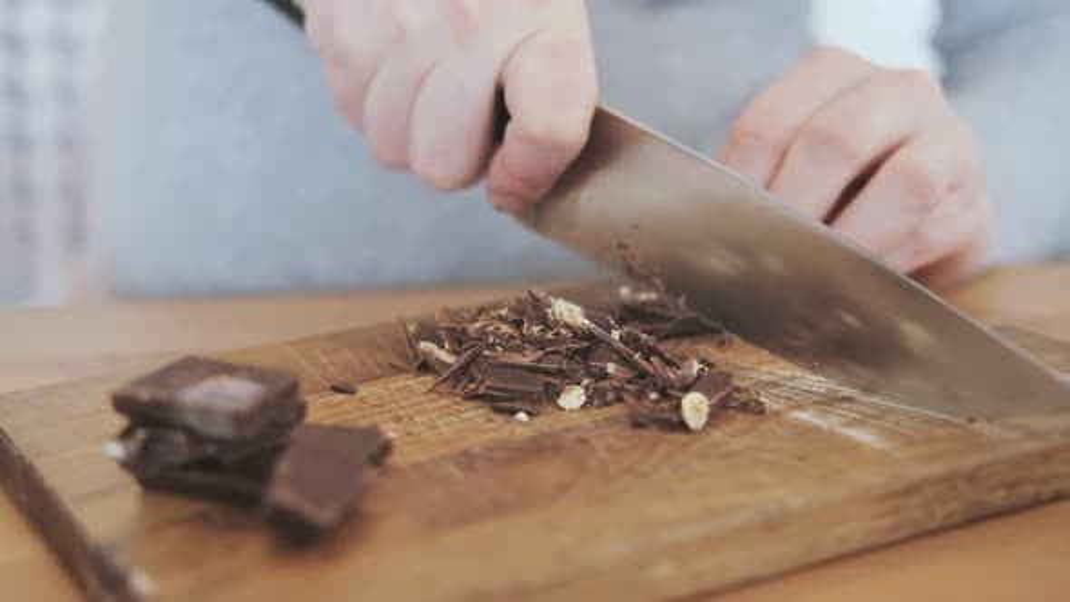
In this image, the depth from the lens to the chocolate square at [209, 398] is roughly 42.6 cm.
